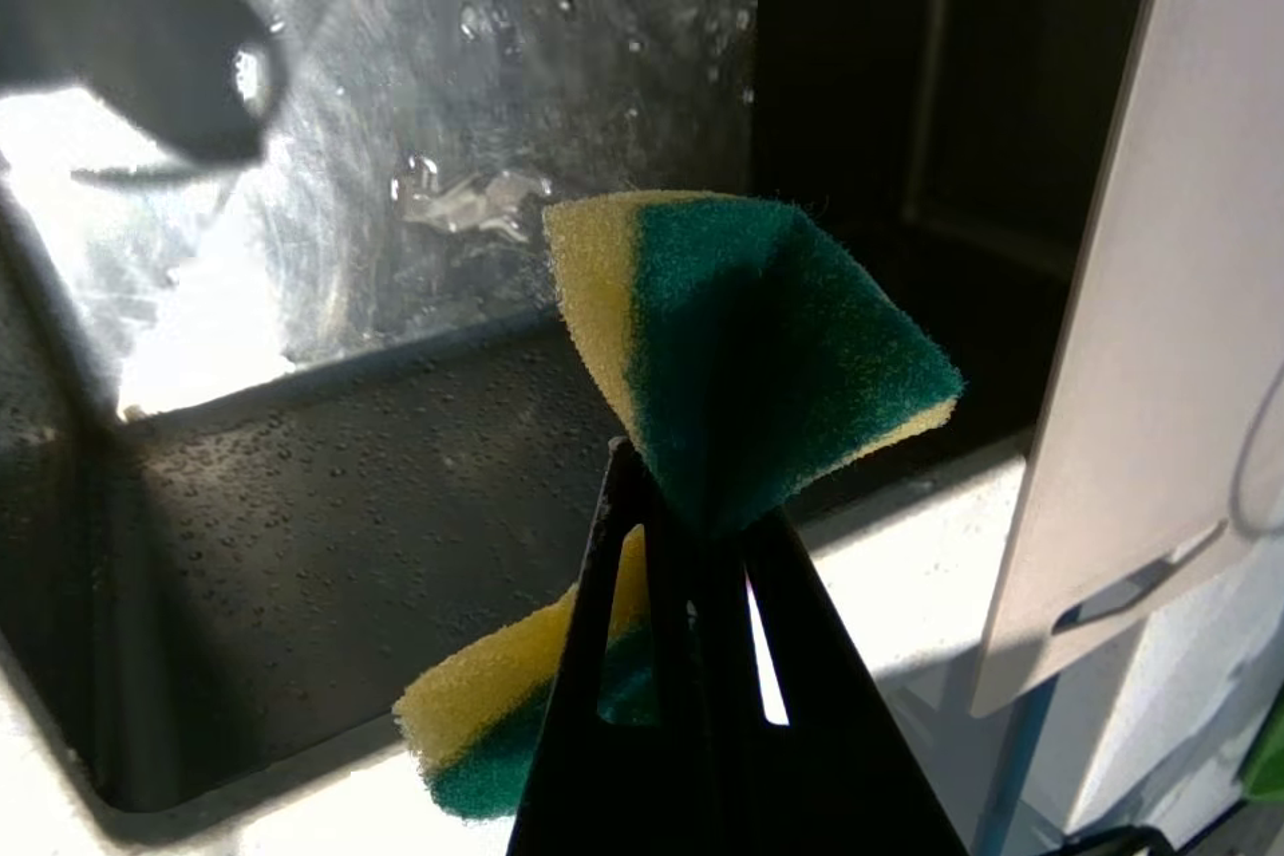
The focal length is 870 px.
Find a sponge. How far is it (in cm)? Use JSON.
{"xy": [765, 370], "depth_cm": 10.4}
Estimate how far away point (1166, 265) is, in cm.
33.3
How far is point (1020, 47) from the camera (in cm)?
44.6
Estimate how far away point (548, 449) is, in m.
0.377
